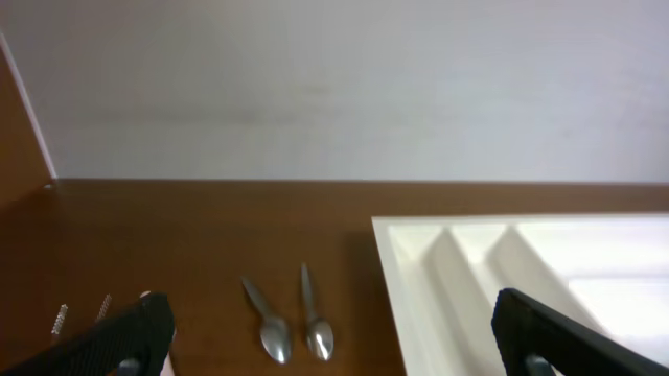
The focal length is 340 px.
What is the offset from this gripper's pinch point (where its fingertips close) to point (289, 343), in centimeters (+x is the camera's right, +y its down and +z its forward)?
(-4.4, 11.4, 23.0)

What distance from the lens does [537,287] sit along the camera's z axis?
1.218 feet

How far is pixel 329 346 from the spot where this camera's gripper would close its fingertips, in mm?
251

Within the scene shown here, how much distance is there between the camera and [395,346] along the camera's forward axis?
0.326 metres

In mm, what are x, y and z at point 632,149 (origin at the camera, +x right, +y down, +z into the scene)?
(551, -73, 622)

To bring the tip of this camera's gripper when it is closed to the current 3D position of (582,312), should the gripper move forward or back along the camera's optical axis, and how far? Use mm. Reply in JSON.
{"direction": "forward", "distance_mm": 213}

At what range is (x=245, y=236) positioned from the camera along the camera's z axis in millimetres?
489

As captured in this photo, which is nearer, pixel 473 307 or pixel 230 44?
pixel 473 307

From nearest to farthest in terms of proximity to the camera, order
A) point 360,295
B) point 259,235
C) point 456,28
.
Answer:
point 360,295 < point 259,235 < point 456,28

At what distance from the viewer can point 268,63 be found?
1.848ft

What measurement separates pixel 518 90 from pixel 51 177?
2.906 ft

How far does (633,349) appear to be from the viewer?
0.323 m

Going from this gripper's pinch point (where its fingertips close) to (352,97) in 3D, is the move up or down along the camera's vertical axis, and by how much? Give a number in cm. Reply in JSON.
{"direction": "up", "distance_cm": 19.2}

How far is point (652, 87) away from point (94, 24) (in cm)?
93.3

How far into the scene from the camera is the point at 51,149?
640 millimetres

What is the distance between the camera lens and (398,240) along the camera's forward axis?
42.5 cm

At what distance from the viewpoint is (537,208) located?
56.1cm

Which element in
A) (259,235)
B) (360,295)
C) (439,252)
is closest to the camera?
(360,295)

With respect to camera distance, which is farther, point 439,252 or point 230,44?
point 230,44

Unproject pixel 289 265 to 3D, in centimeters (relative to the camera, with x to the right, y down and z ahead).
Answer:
(-6.0, 9.8, 43.2)

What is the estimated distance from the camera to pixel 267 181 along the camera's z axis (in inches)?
25.80

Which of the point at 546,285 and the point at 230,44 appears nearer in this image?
the point at 546,285

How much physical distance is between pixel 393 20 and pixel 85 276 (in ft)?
1.835

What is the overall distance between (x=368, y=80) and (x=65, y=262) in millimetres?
512

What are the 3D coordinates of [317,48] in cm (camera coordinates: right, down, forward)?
(-3.0, -22.9, 55.2)

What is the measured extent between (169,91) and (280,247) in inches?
13.72

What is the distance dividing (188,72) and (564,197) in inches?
27.12
